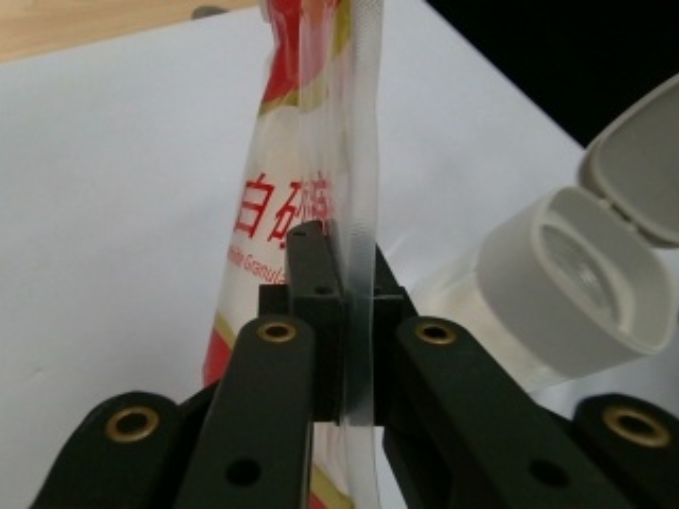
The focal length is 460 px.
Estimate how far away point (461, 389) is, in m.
0.062
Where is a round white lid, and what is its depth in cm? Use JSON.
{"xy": [656, 162], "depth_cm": 21.4}
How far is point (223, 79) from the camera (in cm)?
31.9
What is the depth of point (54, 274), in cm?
21.1
